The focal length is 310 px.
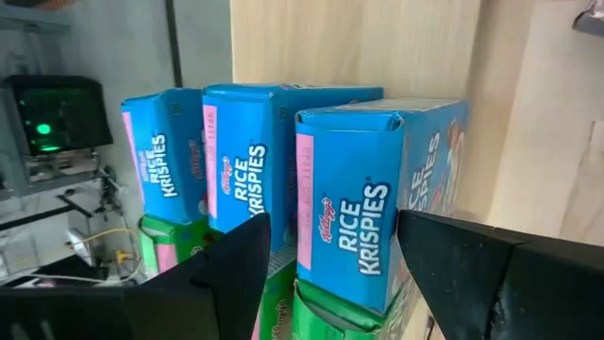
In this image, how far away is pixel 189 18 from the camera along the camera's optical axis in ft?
4.752

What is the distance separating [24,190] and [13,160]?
0.814ft

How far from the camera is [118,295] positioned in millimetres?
36

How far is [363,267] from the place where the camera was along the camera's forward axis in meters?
0.111

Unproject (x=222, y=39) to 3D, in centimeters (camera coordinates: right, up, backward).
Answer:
(-37.0, 60.3, -136.9)

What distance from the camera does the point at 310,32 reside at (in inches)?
9.38

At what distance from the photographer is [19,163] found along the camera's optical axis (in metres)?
2.121

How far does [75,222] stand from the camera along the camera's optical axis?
2.747 m

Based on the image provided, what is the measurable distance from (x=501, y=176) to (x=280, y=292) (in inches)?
7.16

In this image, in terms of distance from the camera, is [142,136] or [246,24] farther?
[246,24]

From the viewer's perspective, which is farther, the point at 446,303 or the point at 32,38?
the point at 32,38

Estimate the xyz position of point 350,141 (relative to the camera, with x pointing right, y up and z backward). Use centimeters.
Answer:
(1.5, 1.1, -10.1)

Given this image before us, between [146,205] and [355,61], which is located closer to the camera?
[146,205]

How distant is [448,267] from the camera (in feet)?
0.241

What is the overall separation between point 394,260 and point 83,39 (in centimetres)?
266.9

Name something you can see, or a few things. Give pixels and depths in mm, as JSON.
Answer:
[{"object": "light blue cereal box", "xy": [378, 208], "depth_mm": 103}]

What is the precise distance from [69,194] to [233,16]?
3.254 metres

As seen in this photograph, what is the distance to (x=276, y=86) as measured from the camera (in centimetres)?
13.1
